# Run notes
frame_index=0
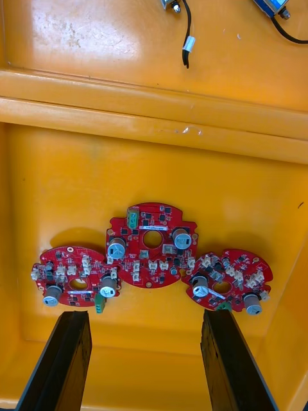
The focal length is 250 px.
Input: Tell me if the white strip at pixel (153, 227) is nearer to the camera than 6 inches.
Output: No.
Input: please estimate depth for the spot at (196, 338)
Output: ~12.4 inches.
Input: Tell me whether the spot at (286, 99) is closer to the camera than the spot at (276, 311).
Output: Yes.
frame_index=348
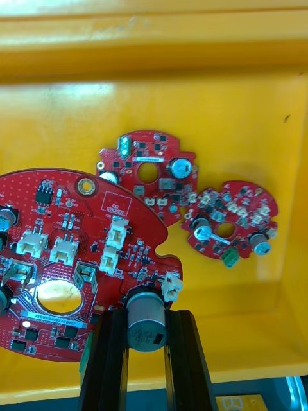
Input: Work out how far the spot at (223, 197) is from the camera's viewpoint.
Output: ~9.2 inches.
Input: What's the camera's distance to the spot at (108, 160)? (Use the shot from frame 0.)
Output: ~9.2 inches.
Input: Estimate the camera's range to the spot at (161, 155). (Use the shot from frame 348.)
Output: ~8.9 inches.
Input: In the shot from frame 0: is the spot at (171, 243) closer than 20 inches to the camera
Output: Yes.
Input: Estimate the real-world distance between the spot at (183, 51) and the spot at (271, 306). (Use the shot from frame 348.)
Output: ~11.5 inches.
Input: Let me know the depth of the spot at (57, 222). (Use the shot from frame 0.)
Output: ~10.1 inches.
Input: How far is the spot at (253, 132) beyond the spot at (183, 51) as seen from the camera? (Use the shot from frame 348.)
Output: ~2.7 inches.
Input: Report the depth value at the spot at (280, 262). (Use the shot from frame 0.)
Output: ~10.7 inches.
